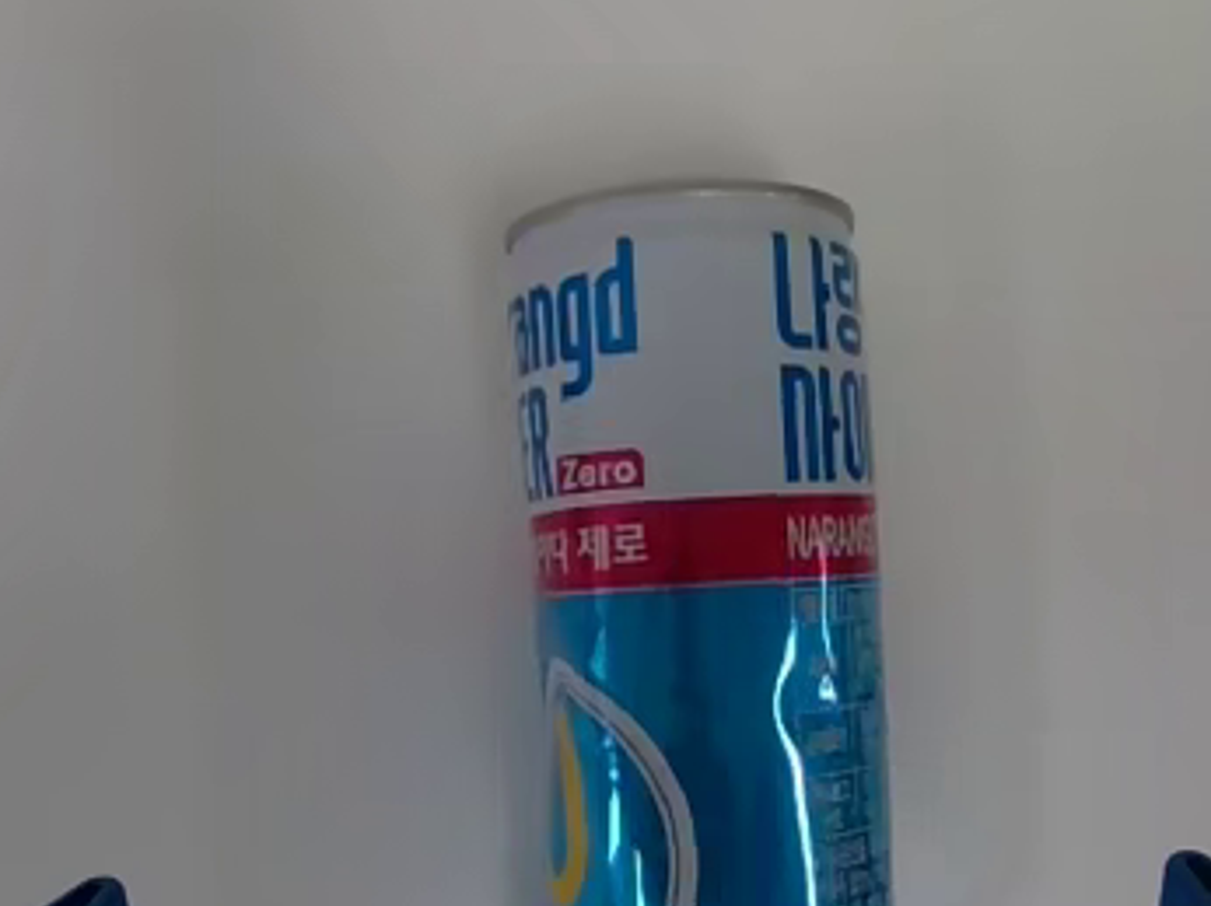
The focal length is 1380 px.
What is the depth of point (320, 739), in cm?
21.8
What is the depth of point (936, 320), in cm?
23.6
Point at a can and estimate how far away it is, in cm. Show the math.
Position in the image: (698, 683)
Endpoints: (539, 698), (885, 681)
Size in pixels = √((885 − 539)² + (698 − 681)²) = 346 px
Real size ≈ 4.8 cm
Distance from the camera = focal length × real size / size in pixels = 1380 × 4.8 / 346 = 19.1 cm
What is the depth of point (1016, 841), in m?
0.226
